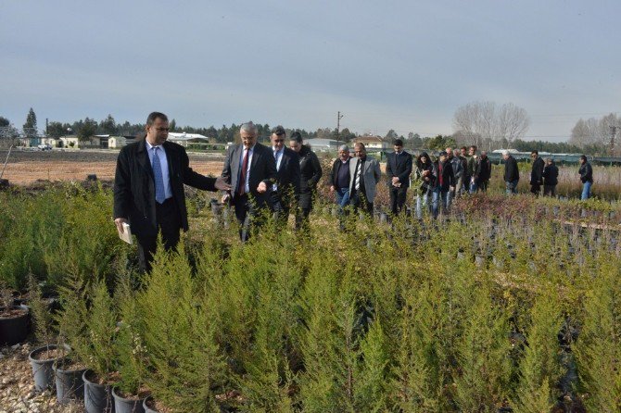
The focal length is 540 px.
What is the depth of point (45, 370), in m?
3.22
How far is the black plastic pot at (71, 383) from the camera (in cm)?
306.8
